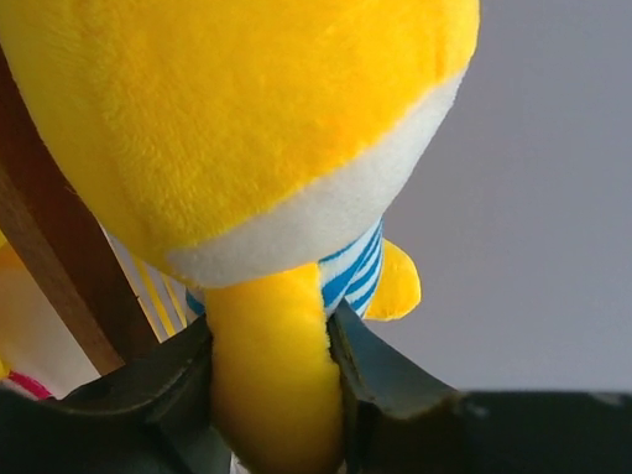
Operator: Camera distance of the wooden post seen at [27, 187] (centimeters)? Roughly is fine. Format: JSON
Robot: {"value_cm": 9}
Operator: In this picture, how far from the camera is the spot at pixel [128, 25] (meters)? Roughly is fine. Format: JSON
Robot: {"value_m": 0.07}
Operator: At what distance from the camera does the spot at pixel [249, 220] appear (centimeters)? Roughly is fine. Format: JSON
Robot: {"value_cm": 8}
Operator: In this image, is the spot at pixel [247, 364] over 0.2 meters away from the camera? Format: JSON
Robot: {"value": false}
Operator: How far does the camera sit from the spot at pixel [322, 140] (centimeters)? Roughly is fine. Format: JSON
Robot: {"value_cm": 8}
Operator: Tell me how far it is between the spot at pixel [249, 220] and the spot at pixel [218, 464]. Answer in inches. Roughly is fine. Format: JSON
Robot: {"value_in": 2}
